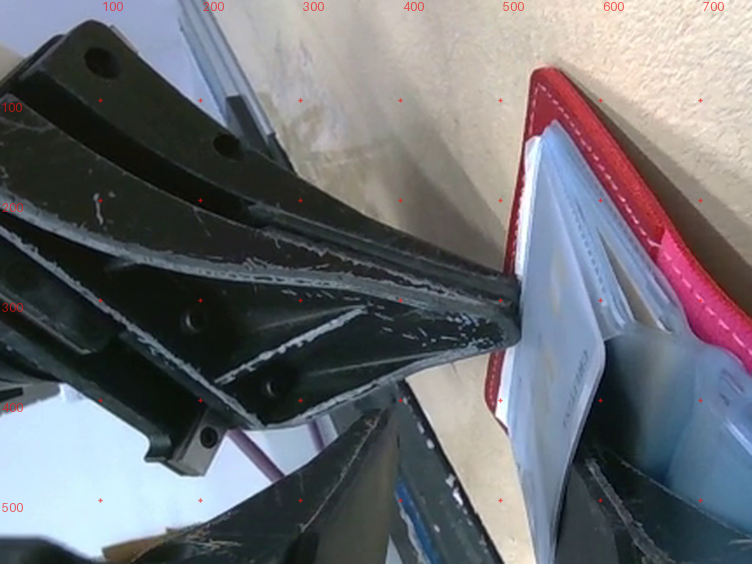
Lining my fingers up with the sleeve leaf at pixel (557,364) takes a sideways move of 1.8 centimeters to the right.
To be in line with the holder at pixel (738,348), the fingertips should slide 4.1 centimeters to the right.
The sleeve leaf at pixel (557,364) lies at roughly 13.7 centimeters from the camera.
